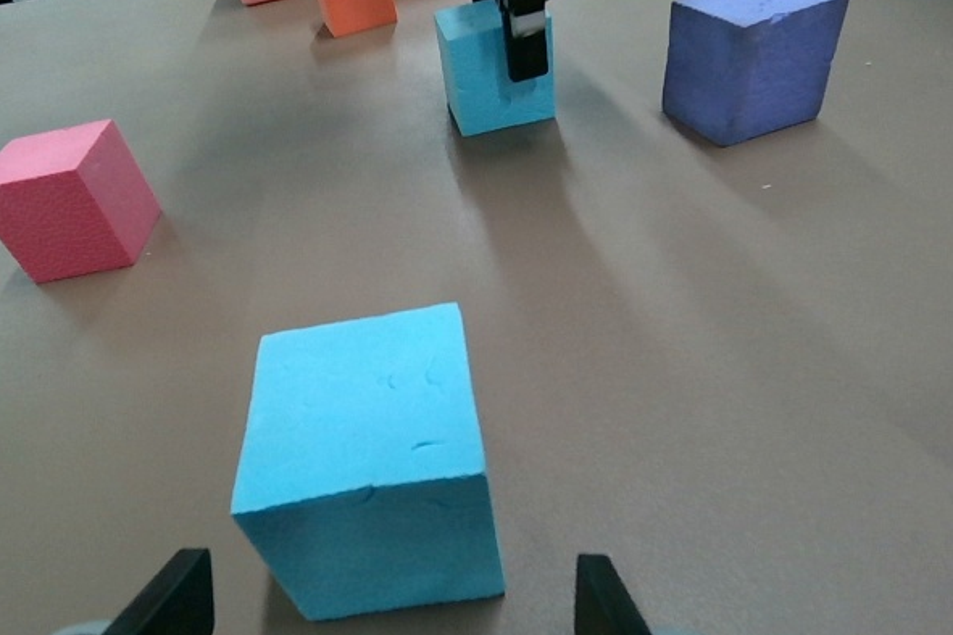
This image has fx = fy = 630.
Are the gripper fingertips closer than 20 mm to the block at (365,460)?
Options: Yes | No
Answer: No
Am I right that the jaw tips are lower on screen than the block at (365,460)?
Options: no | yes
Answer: yes
